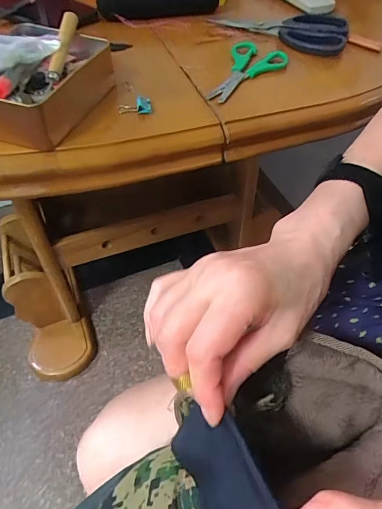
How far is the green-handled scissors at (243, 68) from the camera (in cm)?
41.3
